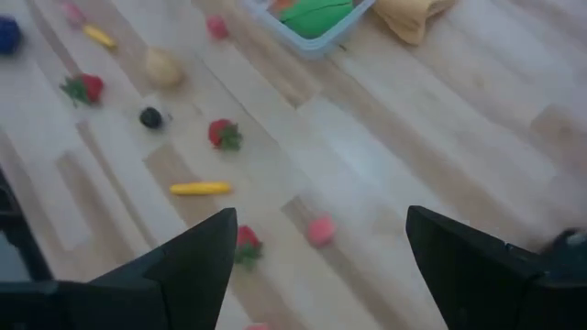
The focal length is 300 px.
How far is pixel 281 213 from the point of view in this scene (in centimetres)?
31.7

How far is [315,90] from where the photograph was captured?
362 millimetres

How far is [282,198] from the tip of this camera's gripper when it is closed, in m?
0.215

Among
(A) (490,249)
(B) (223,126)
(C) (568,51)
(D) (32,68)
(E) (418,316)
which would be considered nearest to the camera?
(A) (490,249)

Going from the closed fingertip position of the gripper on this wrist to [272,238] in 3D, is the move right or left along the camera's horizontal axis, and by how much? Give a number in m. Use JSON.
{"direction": "left", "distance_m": 0.033}

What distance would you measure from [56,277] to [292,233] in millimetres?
256

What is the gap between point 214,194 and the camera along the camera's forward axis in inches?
12.97

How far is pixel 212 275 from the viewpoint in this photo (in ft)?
0.269

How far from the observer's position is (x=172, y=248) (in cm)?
7.2

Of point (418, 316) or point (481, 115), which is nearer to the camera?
point (418, 316)

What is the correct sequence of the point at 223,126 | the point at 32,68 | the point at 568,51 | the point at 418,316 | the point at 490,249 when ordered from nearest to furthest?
the point at 490,249 < the point at 418,316 < the point at 223,126 < the point at 568,51 < the point at 32,68

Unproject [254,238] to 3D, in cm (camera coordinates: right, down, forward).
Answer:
(-4.0, 7.0, 29.3)

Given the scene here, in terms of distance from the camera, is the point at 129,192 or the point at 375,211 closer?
the point at 375,211

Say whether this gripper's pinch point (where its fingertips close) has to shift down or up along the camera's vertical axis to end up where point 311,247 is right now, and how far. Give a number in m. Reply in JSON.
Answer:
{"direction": "down", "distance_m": 0.063}

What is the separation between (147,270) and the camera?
6.2cm

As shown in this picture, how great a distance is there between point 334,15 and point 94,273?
15.43 inches

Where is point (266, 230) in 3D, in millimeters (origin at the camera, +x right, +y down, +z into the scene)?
(-30, 66, 313)

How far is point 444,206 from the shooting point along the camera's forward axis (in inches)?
12.04

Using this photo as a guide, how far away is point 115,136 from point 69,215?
10.4 cm

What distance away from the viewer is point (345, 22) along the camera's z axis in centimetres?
32.9

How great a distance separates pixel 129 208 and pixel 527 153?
1.444 feet

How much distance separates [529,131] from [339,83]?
0.216m

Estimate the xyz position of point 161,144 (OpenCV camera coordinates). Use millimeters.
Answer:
(-159, -27, 355)

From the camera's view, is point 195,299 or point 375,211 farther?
point 375,211

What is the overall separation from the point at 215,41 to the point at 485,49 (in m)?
0.343

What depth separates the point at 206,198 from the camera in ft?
1.080

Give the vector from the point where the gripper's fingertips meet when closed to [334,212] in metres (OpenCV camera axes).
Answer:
(0.031, 0.029, 0.204)
